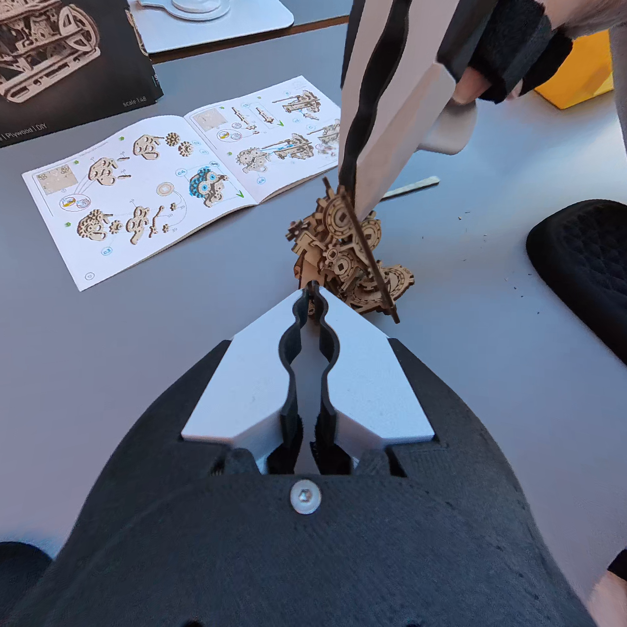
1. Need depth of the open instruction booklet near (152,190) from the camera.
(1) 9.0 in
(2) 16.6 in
(1) 9.0 in
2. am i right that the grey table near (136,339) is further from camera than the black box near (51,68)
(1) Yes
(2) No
(2) No
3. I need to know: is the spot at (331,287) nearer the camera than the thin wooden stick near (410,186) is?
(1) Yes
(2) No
(1) Yes
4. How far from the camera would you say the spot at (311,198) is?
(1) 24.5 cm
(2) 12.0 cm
(1) 24.5 cm
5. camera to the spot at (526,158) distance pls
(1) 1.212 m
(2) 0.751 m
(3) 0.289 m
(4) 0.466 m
(3) 0.289 m
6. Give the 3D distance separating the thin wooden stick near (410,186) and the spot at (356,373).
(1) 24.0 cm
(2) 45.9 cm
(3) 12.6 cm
(1) 24.0 cm
